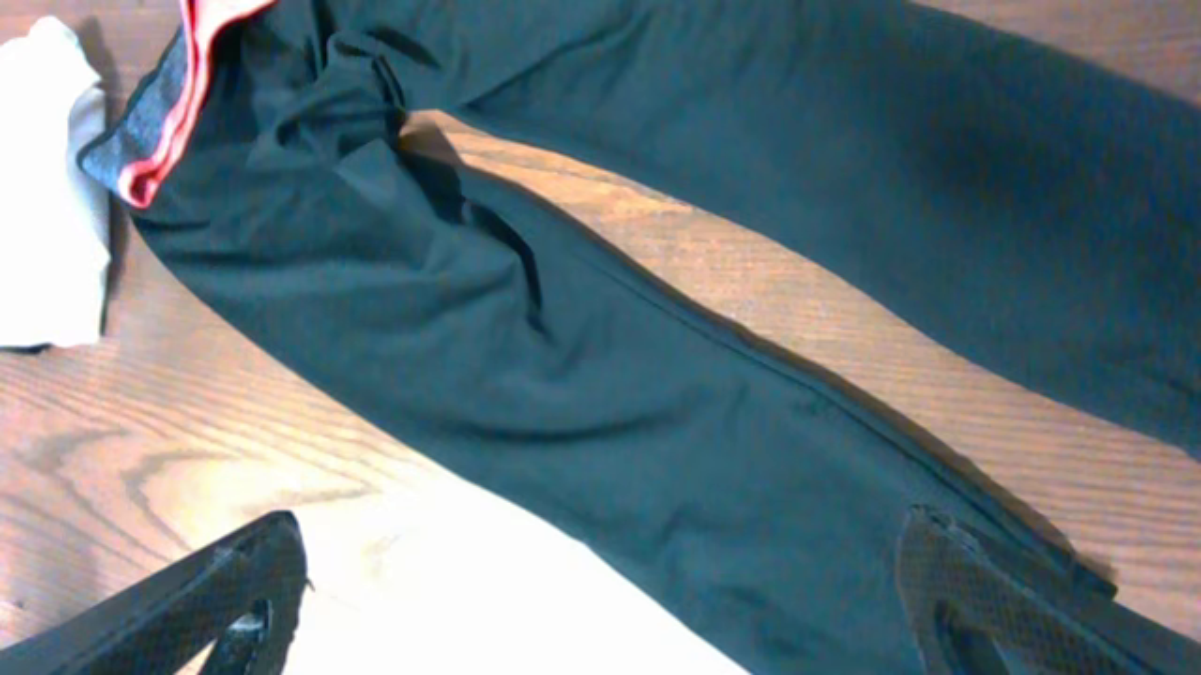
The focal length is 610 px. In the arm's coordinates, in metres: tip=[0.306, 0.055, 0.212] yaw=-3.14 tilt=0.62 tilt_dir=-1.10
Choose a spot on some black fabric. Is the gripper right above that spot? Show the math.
Black fabric: at (897, 139)
Going straight down, the gripper lands at: (732, 453)
Gap right in the image ≈ 0.082 m
Gap up in the image ≈ 0.151 m
Image right, in the arm's axes = (cos(yaw), sin(yaw)) = (cos(-3.14), sin(-3.14)) = (-1.000, -0.002)
Image up, in the arm's axes = (-sin(yaw), cos(yaw)) = (0.002, -1.000)
Move = gap right × image right + gap up × image up = 0.082 × (-1.000, -0.002) + 0.151 × (0.002, -1.000) = (-0.082, -0.151) m
New position = tip + move = (0.306, 0.055) + (-0.082, -0.151) = (0.224, -0.096) m
Distance to move = √((-0.082)² + (-0.151)²) = 0.172 m
Lined up (within 0.02 m)? 0.172 ≥ 0.02, so no
